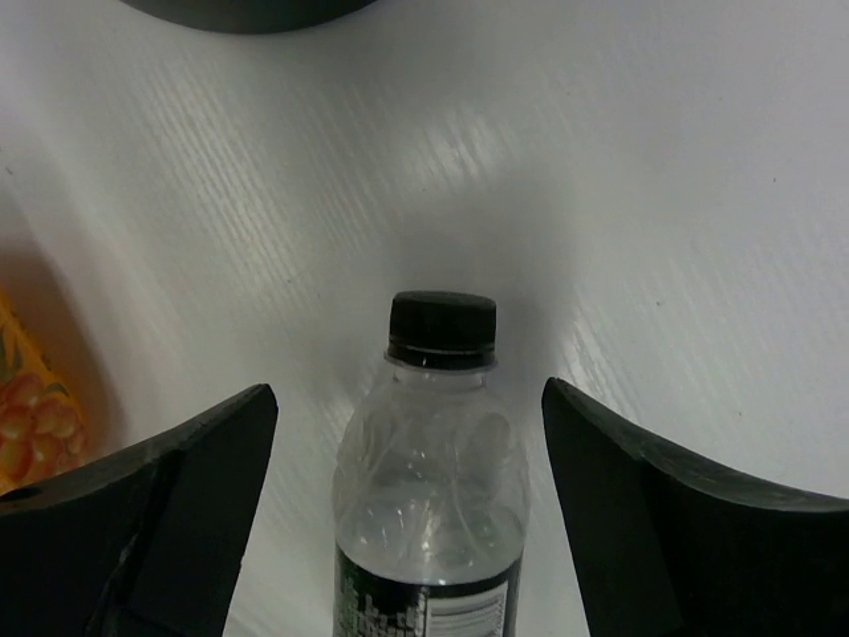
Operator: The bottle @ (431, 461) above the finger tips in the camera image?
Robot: no
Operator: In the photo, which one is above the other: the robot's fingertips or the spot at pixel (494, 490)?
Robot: the robot's fingertips
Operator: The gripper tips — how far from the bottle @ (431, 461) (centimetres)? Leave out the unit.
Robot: 2.1
